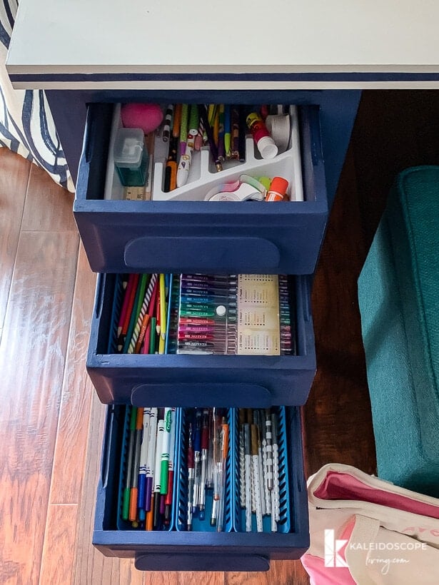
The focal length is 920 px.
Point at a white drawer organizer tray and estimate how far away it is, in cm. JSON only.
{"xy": [208, 171], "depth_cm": 125.2}
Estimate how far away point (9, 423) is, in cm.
162.0
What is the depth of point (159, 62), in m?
1.089
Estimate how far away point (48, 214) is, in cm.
182.8
